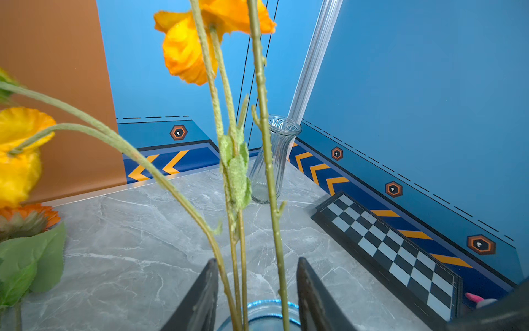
How far forward of the tool tip is the vase near (285,129), along the tool axis (cm)? 38.5 centimeters
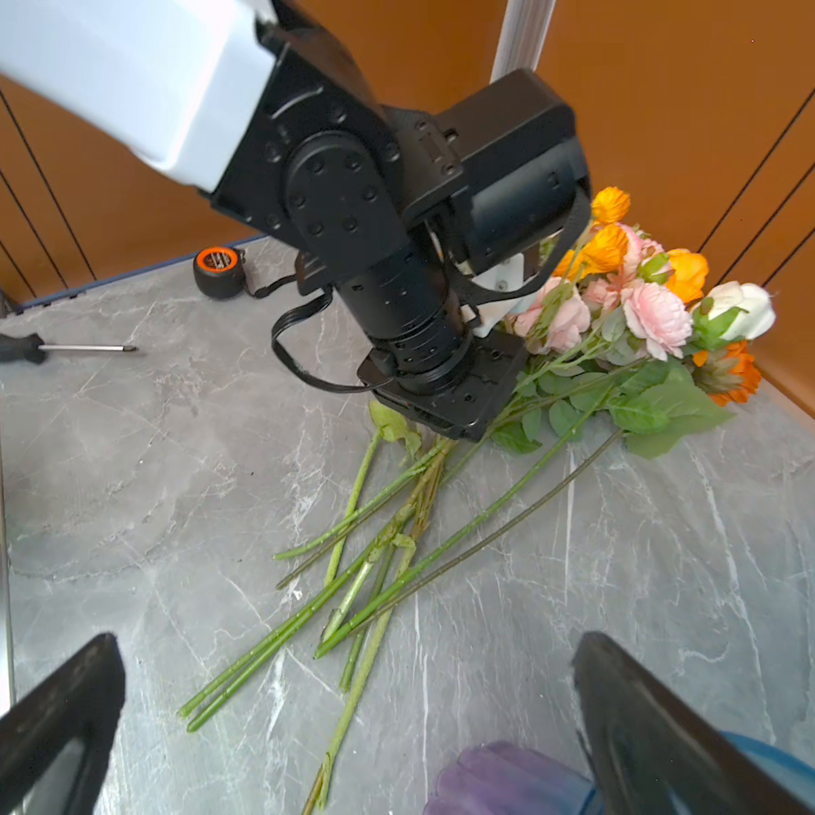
How far forward of the tool tip is the stem near (333,564), along the tool axis (cm)? 20.3 centimeters
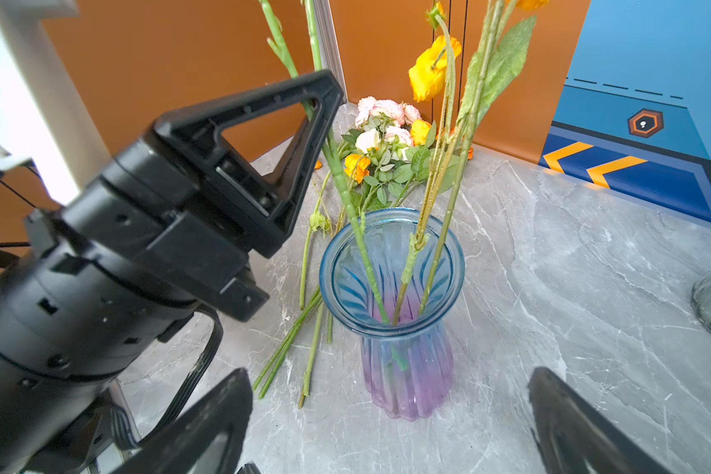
How far forward of the tool tip is the yellow rose stem near (495,10), along the tool axis (cm)? 12.0 centimeters
